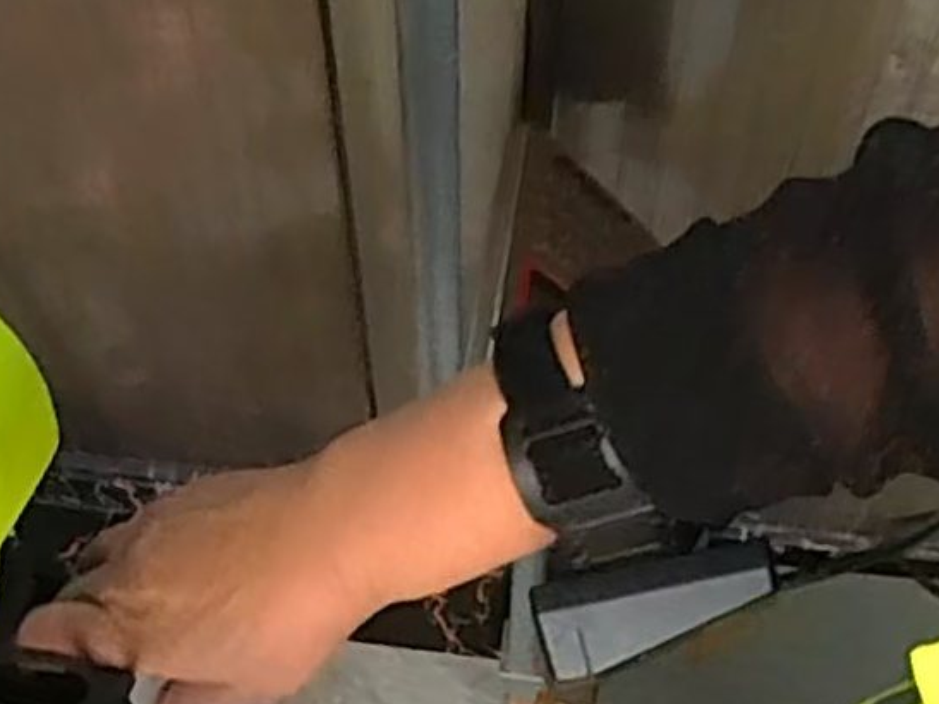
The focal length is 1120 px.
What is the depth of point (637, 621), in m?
0.318
